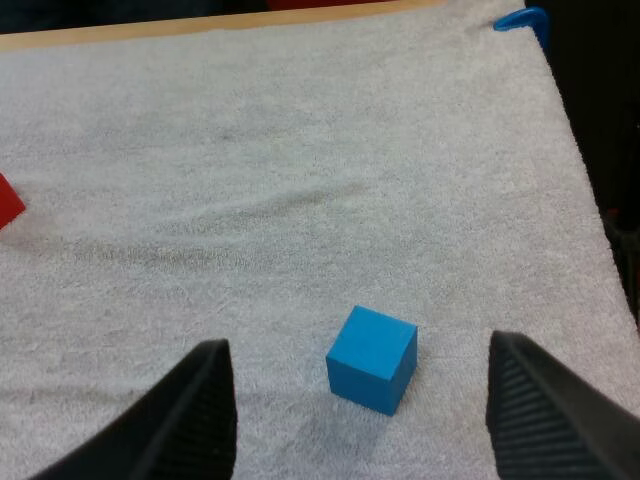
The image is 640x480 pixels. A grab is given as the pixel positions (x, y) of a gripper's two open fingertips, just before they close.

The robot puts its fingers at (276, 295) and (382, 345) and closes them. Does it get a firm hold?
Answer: No

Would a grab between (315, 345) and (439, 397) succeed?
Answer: Yes

